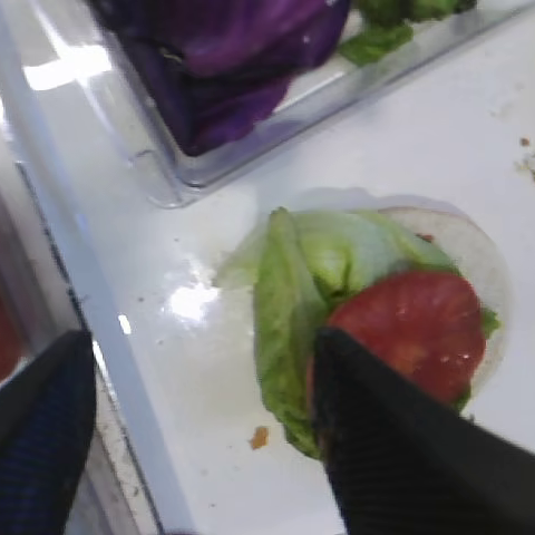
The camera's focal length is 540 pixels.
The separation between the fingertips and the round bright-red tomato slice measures 0.114 m.
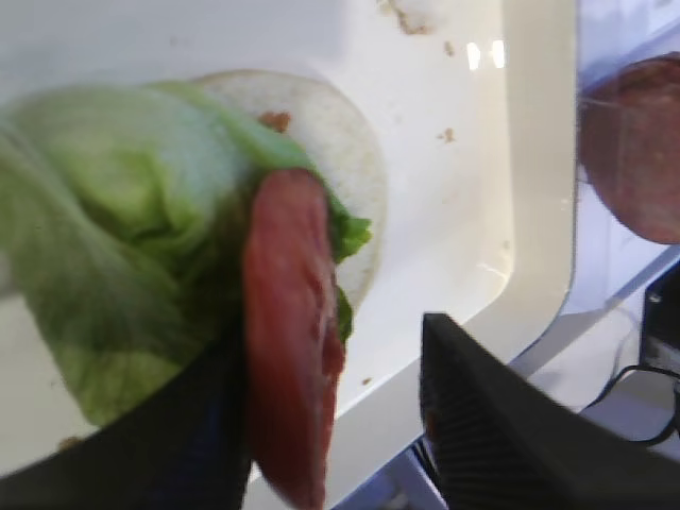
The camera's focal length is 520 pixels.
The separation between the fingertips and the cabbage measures 0.060 m.
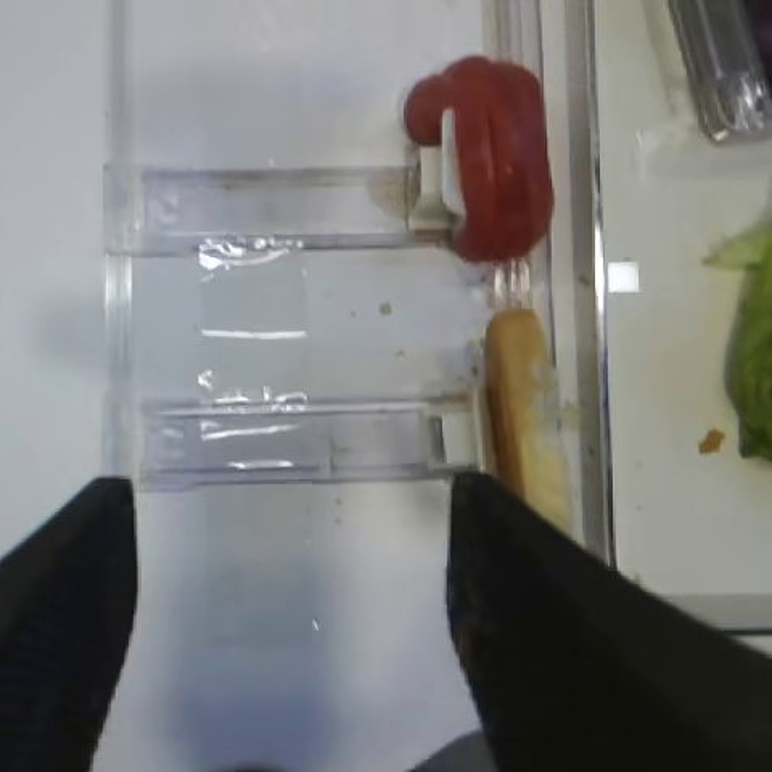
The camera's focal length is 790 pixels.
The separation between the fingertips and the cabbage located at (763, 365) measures 0.264 m.
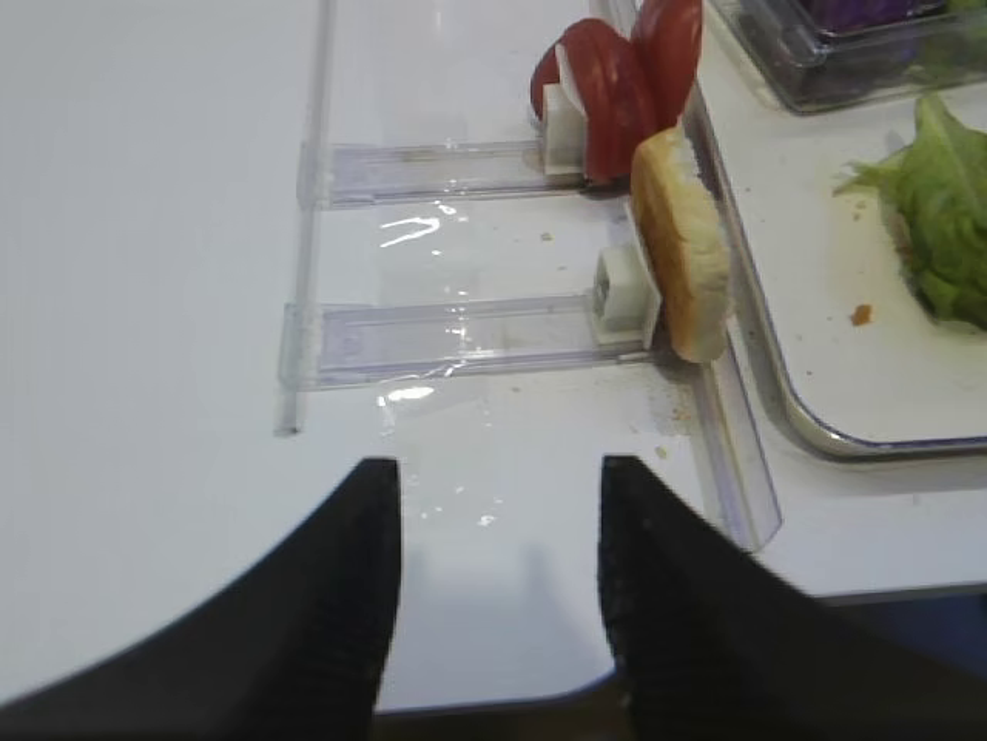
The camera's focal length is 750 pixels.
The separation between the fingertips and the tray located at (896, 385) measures 0.251 m.
